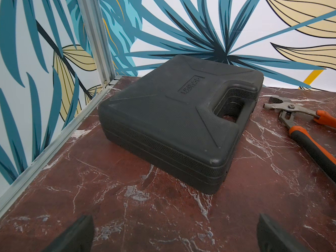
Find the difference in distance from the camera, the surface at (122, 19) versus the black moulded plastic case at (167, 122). Around 7.9 inches.
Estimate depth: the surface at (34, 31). Around 11.6 inches.
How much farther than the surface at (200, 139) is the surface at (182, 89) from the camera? Around 2.9 inches.
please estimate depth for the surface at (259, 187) Around 8.3 inches.
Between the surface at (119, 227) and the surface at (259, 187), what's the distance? Around 6.8 inches.
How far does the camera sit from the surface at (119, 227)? Around 7.3 inches.
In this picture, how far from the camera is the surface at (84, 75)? Around 16.7 inches.
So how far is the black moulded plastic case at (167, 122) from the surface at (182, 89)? Around 2.9 inches.
